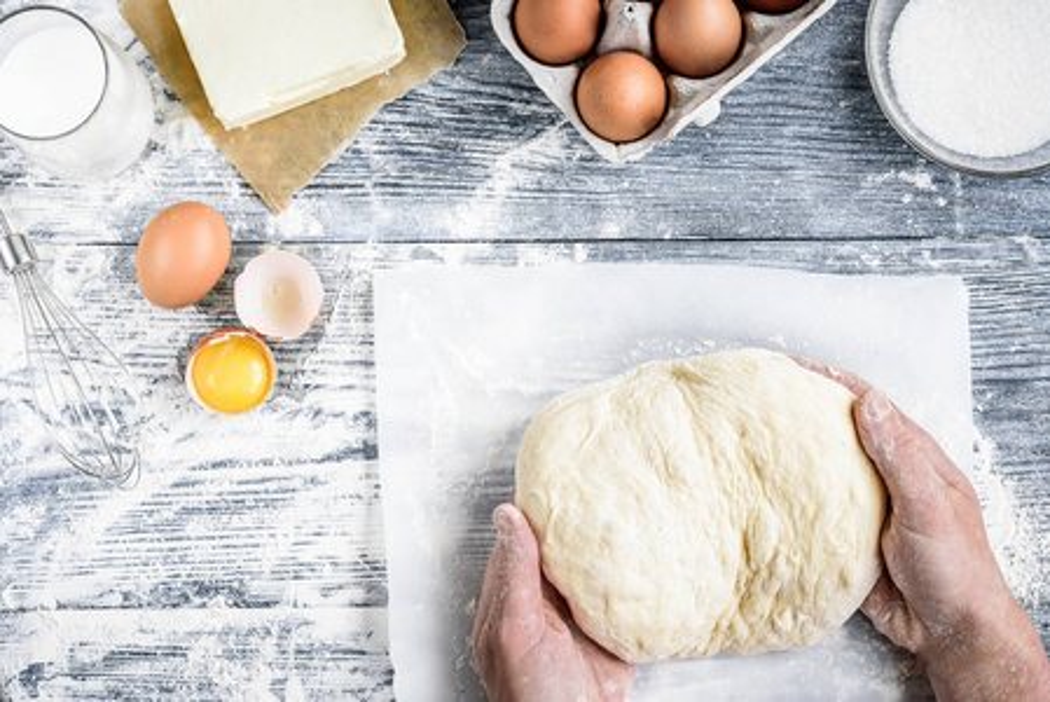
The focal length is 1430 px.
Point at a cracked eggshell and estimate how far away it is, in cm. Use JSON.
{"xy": [279, 296], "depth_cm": 80.3}
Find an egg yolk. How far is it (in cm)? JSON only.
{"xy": [232, 375], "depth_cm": 78.4}
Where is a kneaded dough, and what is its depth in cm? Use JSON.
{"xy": [705, 504], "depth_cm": 73.3}
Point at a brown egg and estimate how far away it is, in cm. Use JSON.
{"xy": [183, 253], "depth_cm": 76.2}
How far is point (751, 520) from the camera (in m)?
0.73
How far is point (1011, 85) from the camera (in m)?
0.80
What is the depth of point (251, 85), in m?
0.79
